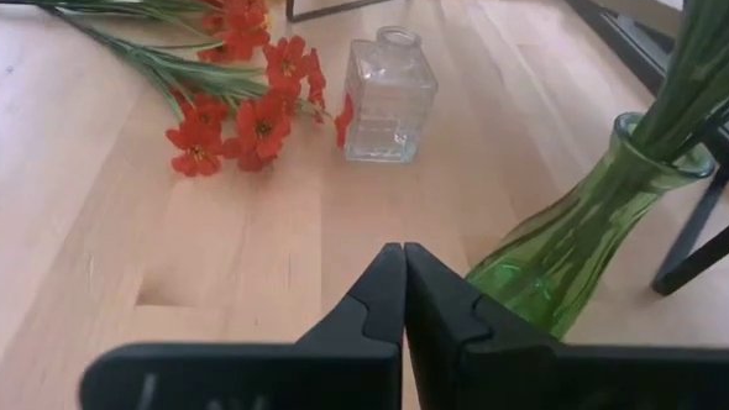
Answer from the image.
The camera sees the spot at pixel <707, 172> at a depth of 0.142 m.
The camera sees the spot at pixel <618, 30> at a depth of 0.517 m.
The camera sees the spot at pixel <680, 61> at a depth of 0.130 m.
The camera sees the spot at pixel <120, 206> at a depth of 0.235 m.
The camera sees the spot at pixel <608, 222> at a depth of 0.175 m.
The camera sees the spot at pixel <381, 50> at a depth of 0.261 m.
